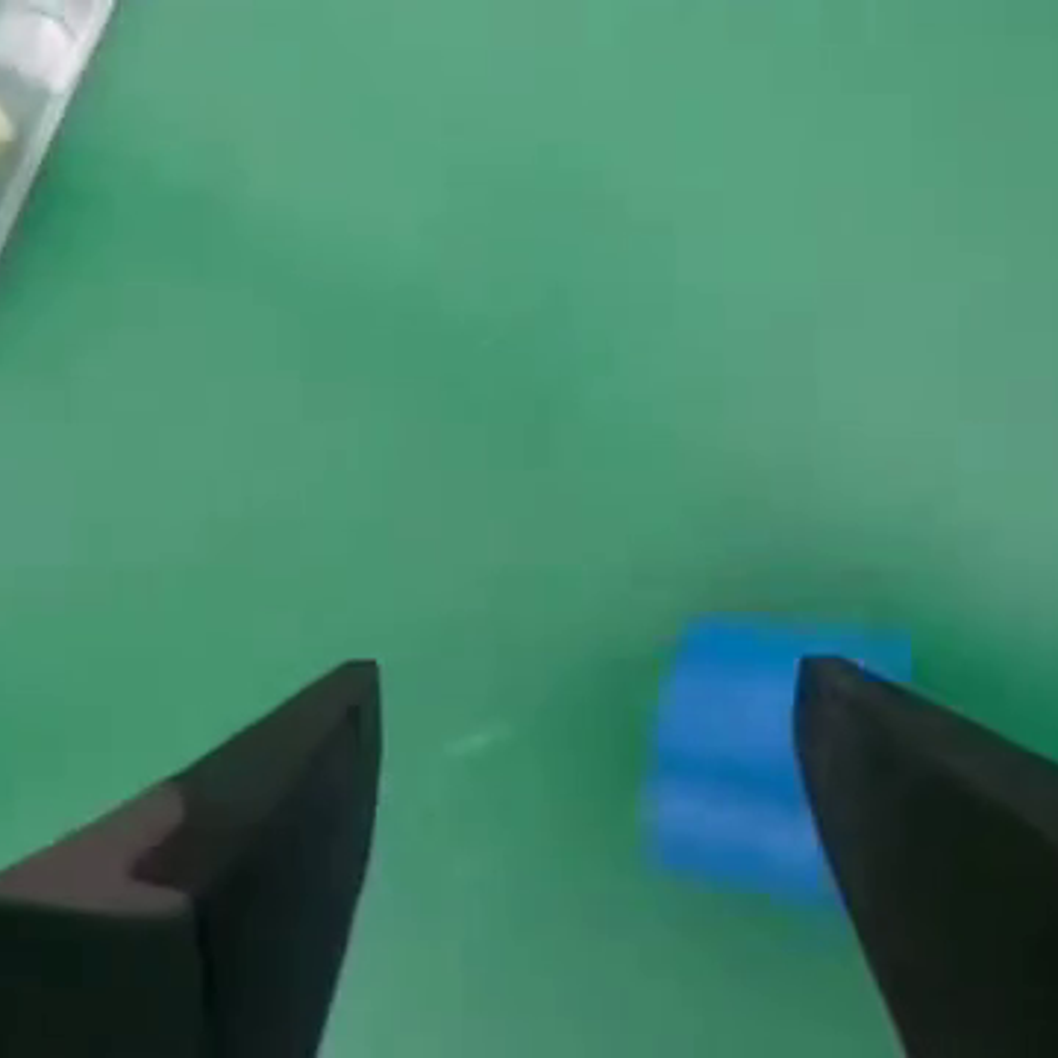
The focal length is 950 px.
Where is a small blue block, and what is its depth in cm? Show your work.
Pixel: (759, 756)
Endpoints: (729, 882), (799, 624)
Apparent span = √((799 − 729)² + (882 − 624)²) = 267 px
Physical span ≈ 3.6 cm
Distance = focal length × physical span ÷ apparent span = 950 × 3.6 ÷ 267 = 12.8 cm
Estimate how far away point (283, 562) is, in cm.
17.6
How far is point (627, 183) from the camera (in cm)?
15.5
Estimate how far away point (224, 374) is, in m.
0.183
